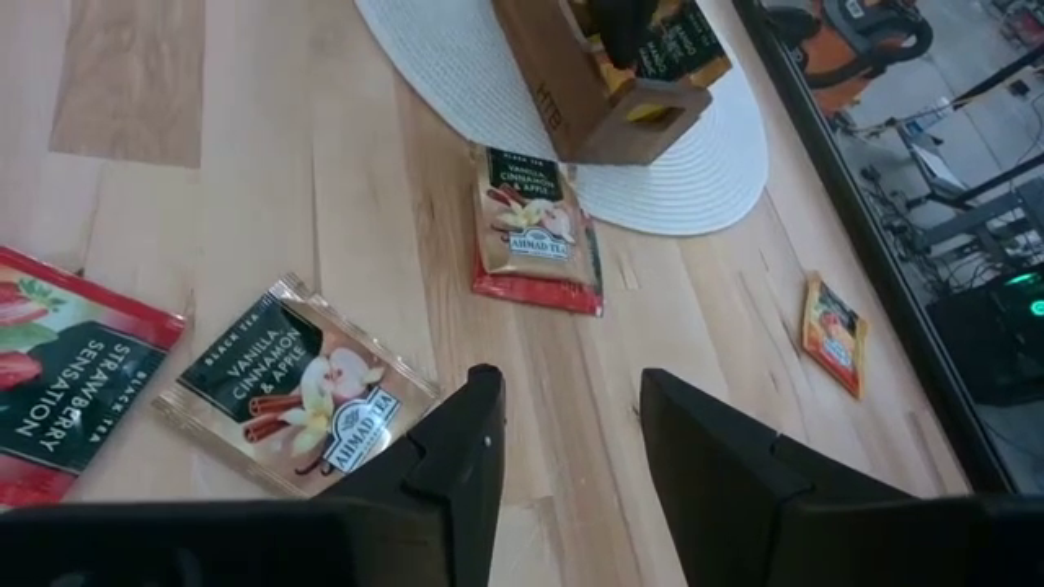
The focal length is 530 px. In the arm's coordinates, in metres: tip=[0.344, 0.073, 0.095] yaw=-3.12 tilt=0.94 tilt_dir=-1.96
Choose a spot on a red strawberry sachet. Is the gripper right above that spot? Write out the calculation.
Red strawberry sachet: pixel (88, 341)
Spot straight below the gripper: (407, 466)
Offset right in the picture ≈ -0.107 m
Offset up in the picture ≈ 0.029 m
Picture right, in the arm's axes = (cos(yaw), sin(yaw)) = (cos(-3.12), sin(-3.12)) = (-1.000, -0.022)
Picture up, in the arm's axes = (-sin(yaw), cos(yaw)) = (0.022, -1.000)
Move = offset right * picture right + offset up * picture up = -0.107 * (-1.000, -0.022) + 0.029 * (0.022, -1.000) = (0.108, -0.027) m
Target = tip + move = (0.344, 0.073) + (0.108, -0.027) = (0.452, 0.046) m
Distance to move = sqrt(0.108^2 + (-0.027)^2) = 0.111 m
Lined up (within 0.02 m)? 0.111 >= 0.02, so no
